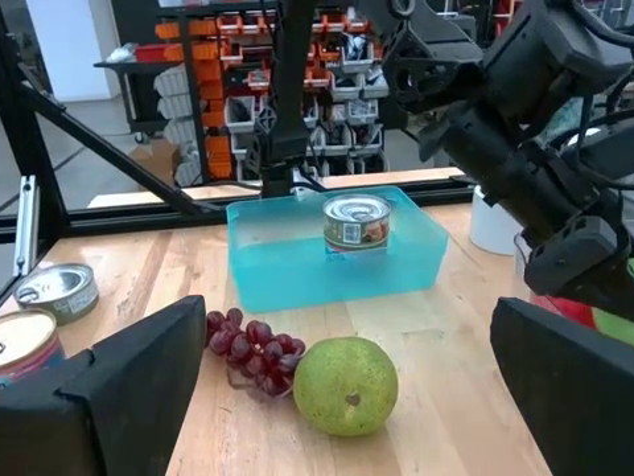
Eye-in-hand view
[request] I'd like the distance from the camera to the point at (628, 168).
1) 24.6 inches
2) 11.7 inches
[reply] 2)
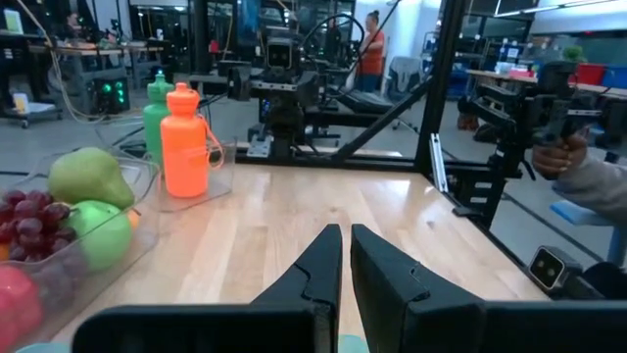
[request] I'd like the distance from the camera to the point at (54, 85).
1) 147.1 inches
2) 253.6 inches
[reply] 1)
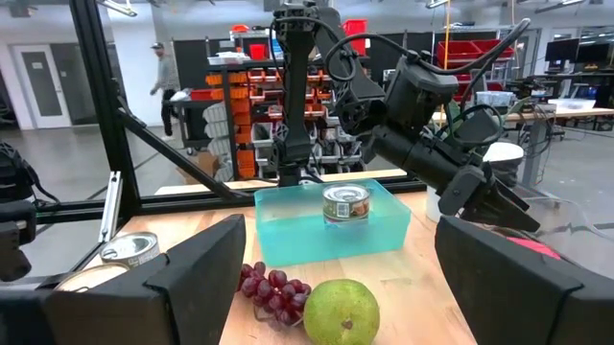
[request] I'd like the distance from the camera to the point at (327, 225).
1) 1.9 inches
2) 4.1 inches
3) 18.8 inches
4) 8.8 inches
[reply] 3)
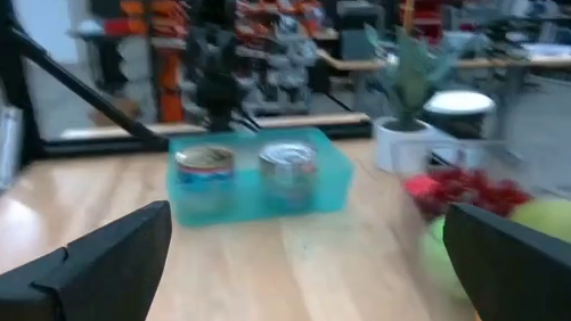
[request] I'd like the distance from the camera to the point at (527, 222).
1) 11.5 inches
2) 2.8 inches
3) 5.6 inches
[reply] 1)
